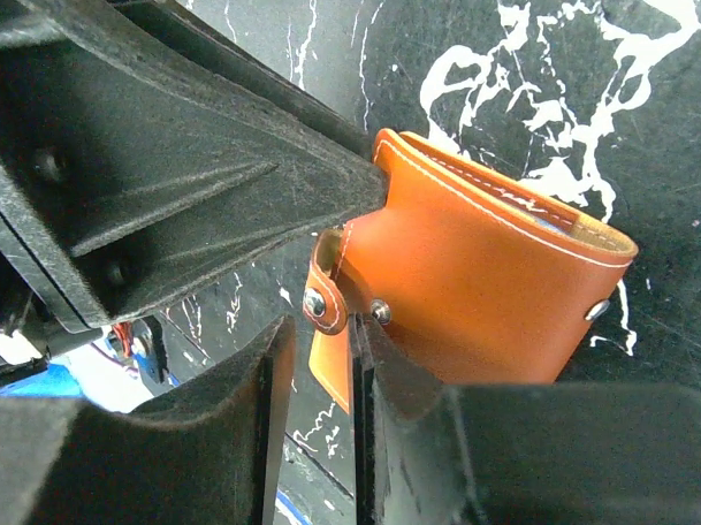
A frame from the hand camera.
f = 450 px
the snap strap at (x=342, y=302)–the point at (x=196, y=286) distance: 5 centimetres
the point at (x=631, y=185) to the point at (x=303, y=425) straight line: 20 centimetres
the point at (x=196, y=286) depth (from camera): 11 centimetres
depth reading for the point at (x=631, y=185): 10 centimetres
farther from camera (the snap strap at (x=342, y=302) vs the point at (x=236, y=484)): the snap strap at (x=342, y=302)
the point at (x=303, y=425) depth from viewpoint: 25 centimetres
the point at (x=61, y=202) or the point at (x=465, y=38) in front: the point at (x=61, y=202)
camera range to the point at (x=292, y=449): 27 centimetres
